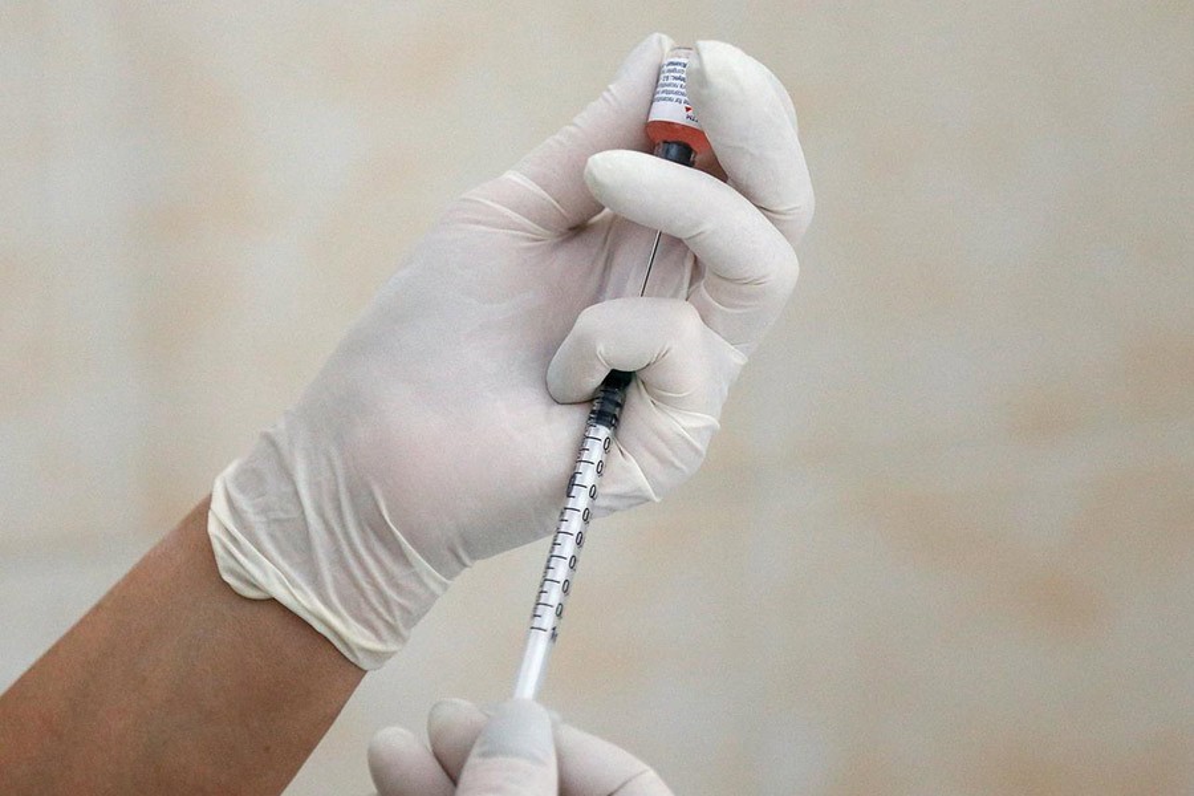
Planning a pinch grasp: is the white latex glove @ [527, 358] narrower than the 70 mm finger gap? Return JSON.
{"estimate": false}

Measure the syringe @ [609, 398] for me, longest side. Report lengths in mm. Return JSON.
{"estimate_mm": 161}

What distance is the vaccine vial @ [675, 112] from the camera at (mm)? Return JSON.
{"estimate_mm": 460}

